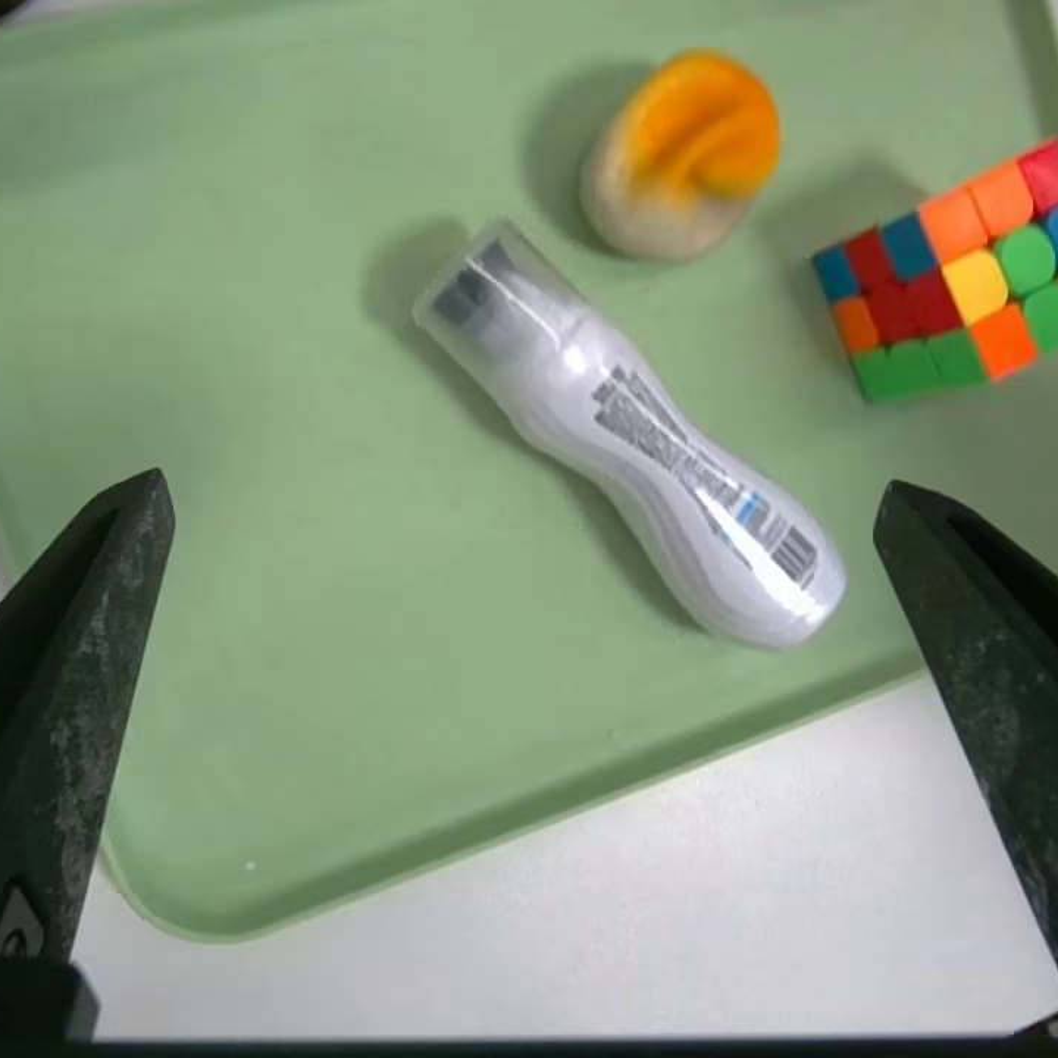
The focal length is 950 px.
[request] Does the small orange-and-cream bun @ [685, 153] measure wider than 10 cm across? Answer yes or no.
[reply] no
